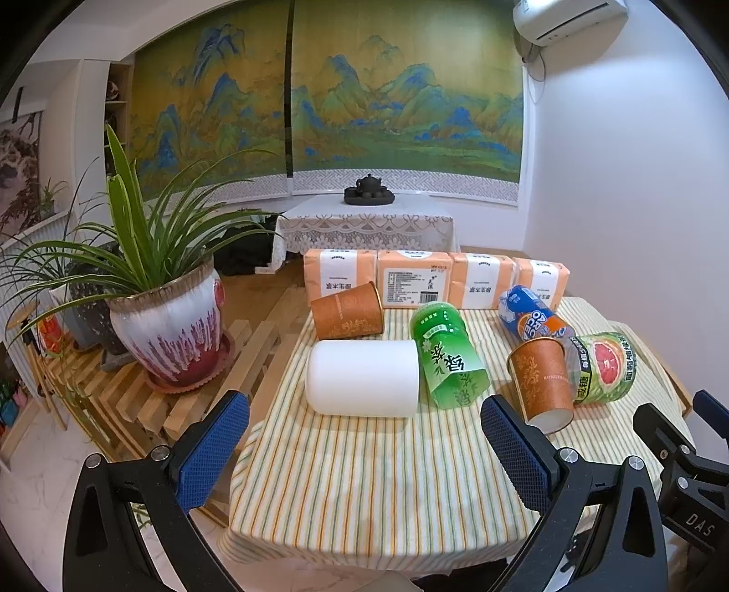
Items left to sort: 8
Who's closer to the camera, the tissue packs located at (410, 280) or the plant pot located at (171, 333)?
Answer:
the plant pot
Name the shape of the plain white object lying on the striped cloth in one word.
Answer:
Cylinder
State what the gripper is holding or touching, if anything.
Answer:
The gripper isn't holding or touching anything.
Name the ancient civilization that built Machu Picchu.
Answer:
The Inca
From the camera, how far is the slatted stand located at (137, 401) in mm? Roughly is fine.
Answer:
approx. 282 mm
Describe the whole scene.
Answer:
A table with a striped cloth holds several containers, a white cylinder and a row of orange and white packs. A large potted plant sits on a slatted wooden stand to the left. Behind them, a lace-covered table with a dark teapot stands in front of blinds painted with blue and green mountains.
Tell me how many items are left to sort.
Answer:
There are 8 items left to sort.
